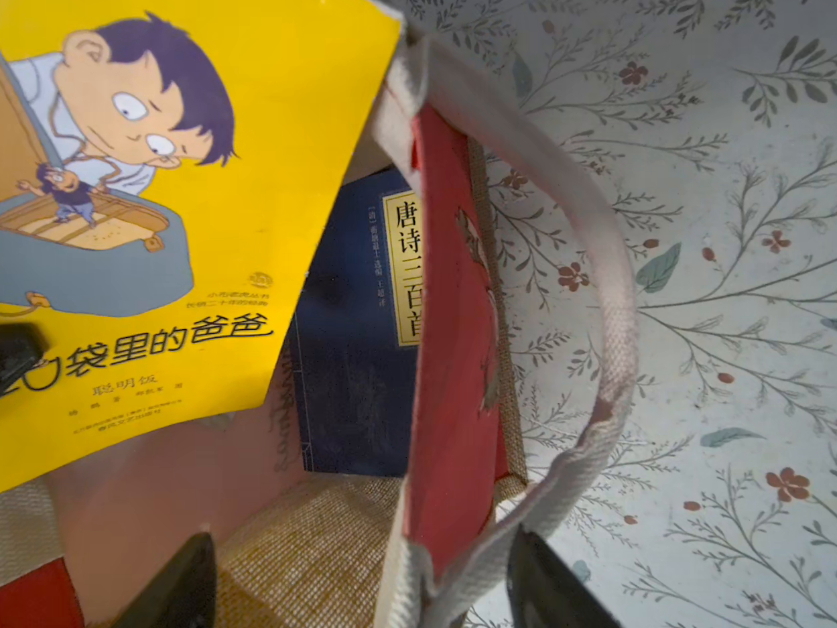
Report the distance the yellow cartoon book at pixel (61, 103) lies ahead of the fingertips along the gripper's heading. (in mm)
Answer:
Close to 65 mm.
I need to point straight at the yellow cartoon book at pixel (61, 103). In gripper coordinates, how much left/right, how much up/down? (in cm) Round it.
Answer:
It's 8 cm to the left and 8 cm up.
